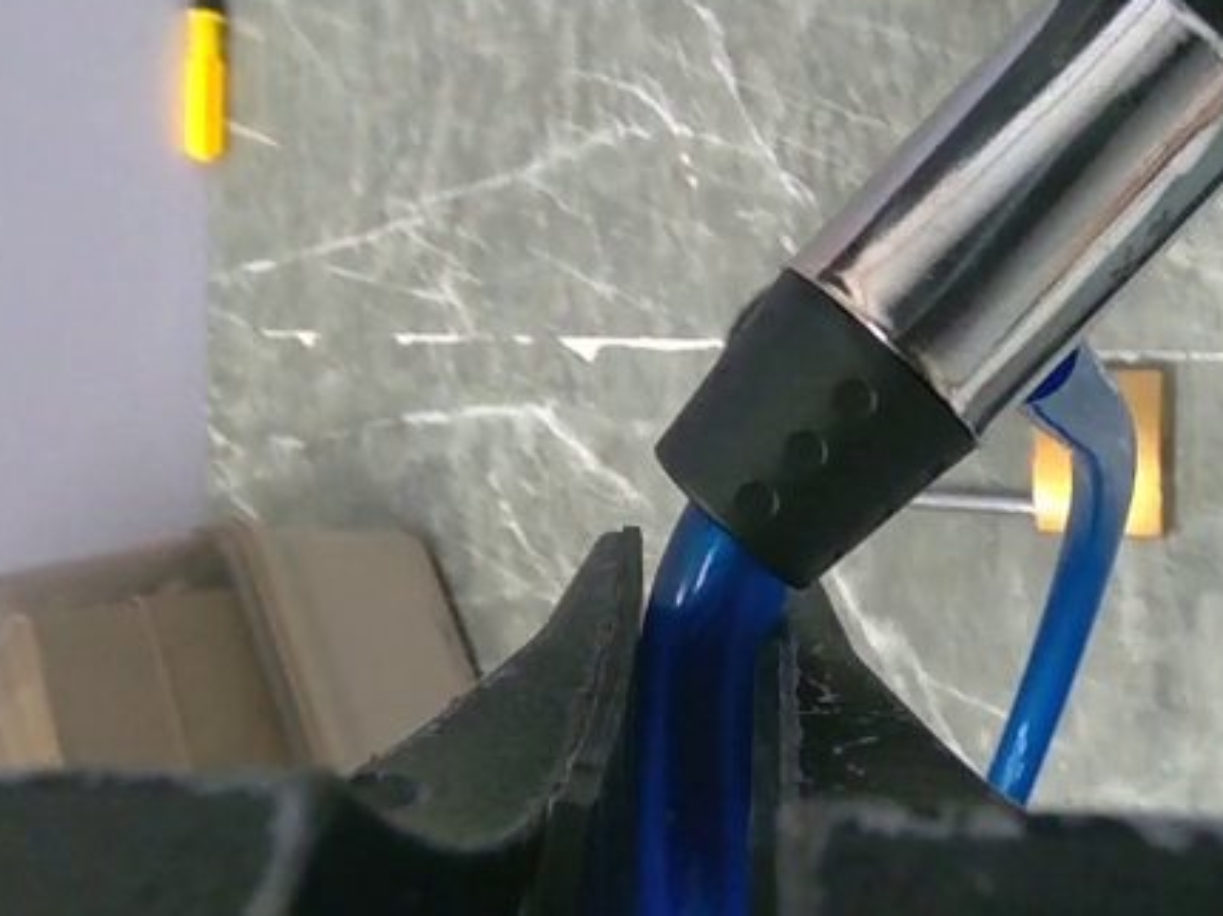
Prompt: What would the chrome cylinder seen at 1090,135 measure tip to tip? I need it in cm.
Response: Roughly 4.0 cm.

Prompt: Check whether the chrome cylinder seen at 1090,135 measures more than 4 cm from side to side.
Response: No.

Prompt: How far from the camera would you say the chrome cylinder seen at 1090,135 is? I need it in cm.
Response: That's 10.4 cm.

